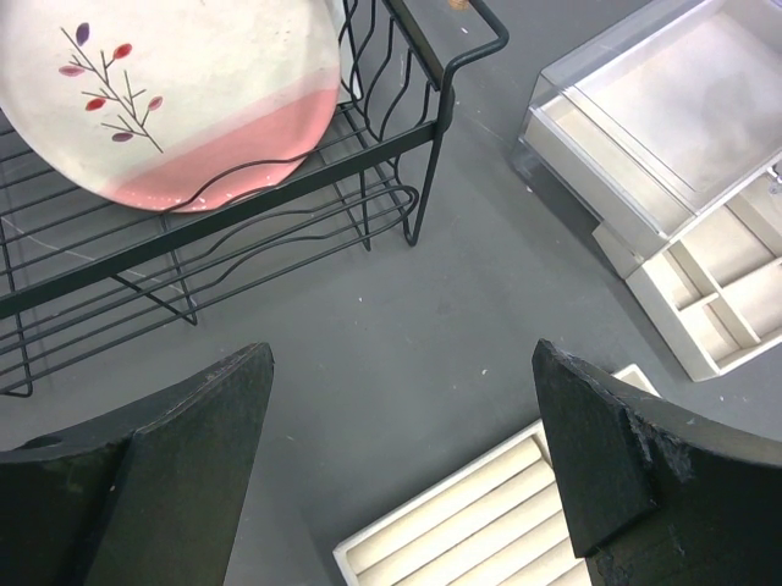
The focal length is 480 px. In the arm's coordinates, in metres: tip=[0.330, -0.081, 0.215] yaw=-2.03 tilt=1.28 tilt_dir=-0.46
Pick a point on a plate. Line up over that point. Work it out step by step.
Plate: at (142, 98)
Going straight down, the gripper lands at: (410, 435)
Offset right in the image ≈ -0.170 m
Offset up in the image ≈ 0.198 m
Image right, in the arm's axes = (cos(yaw), sin(yaw)) = (cos(-2.03), sin(-2.03)) = (-0.443, -0.896)
Image up, in the arm's axes = (-sin(yaw), cos(yaw)) = (0.896, -0.443)
Move = offset right × image right + offset up × image up = -0.170 × (-0.443, -0.896) + 0.198 × (0.896, -0.443) = (0.253, 0.065) m
New position = tip + move = (0.330, -0.081) + (0.253, 0.065) = (0.583, -0.016) m
Length of the move = √(0.253² + 0.065²) = 0.261 m
Already lined up (within 0.02 m)? 0.261 ≥ 0.02, so no
